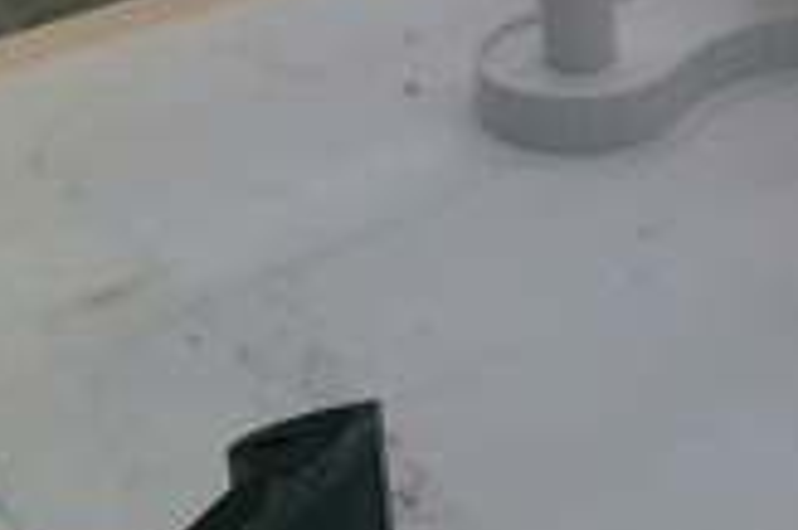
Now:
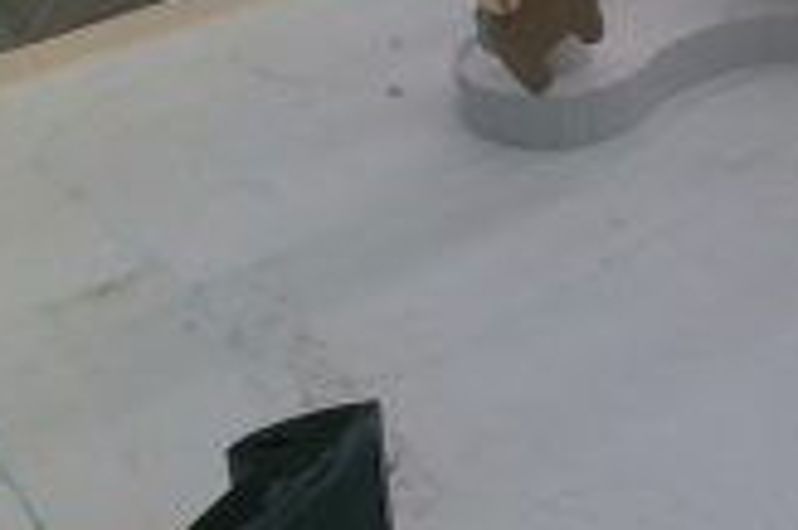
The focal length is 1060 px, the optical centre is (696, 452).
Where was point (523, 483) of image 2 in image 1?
[550, 520]
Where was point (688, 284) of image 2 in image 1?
[723, 304]
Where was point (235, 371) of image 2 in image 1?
[243, 390]
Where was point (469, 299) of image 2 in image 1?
[491, 315]
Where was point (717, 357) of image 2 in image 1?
[756, 384]
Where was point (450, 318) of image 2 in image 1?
[471, 336]
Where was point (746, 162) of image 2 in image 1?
[782, 173]
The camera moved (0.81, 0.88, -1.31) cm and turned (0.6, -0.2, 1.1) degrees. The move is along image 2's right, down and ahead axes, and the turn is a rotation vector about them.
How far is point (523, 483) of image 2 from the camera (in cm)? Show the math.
Match in image 1: (550, 520)
Lens distortion: small
Without the rotation = (550, 520) rotated by (-0.6, 0.2, -1.1) degrees = (555, 534)
Parallax in y = 534 − 483 = 51 px
Pixels from centre = 534 − 452 = 82 px
Depth = (focal length × move down − pixels from centre × move ahead) ÷ parallax = (1060 × 0.88 − 82 × (-1.31)) ÷ 51 = (932.8 − (-107.42)) ÷ 51 = 1040.22 ÷ 51 = 20.4 cm
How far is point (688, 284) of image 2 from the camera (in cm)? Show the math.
Match in image 1: (723, 304)
Lens distortion: small
Without the rotation = (723, 304) rotated by (-0.6, 0.2, -1.1) degrees = (724, 315)
Parallax in x = 724 − 688 = 36 px
Pixels from centre = 724 − 696 = 28 px
Depth = (focal length × move right − pixels from centre × move ahead) ÷ parallax = (1060 × 0.81 − 28 × (-1.31)) ÷ 36 = (858.6 − (-36.68)) ÷ 36 = 895.28 ÷ 36 = 24.9 cm
